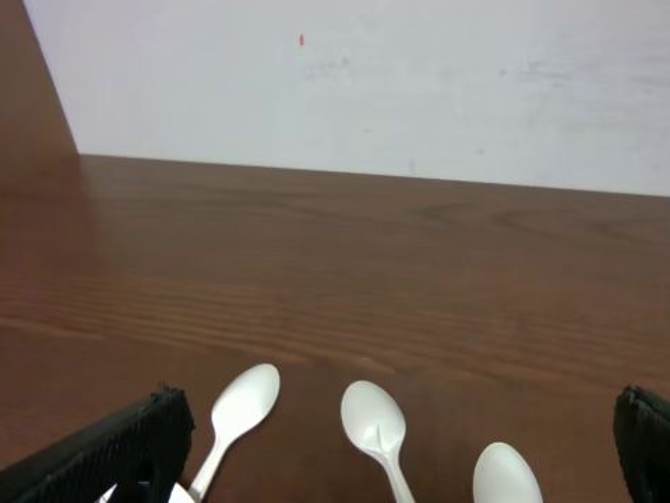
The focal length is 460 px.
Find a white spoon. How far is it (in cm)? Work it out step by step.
Pixel: (374, 425)
Edge pixels: (367, 454), (405, 425)
Size in the image = sqrt((405 - 367)^2 + (454 - 425)^2) = 48 px
Physical size ≈ 2.9 cm
Distance from the camera = focal length * physical size / size in the image = 460 * 2.9 / 48 = 27.8 cm
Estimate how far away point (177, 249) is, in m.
0.45
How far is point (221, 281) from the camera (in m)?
0.41
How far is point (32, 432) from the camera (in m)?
0.27
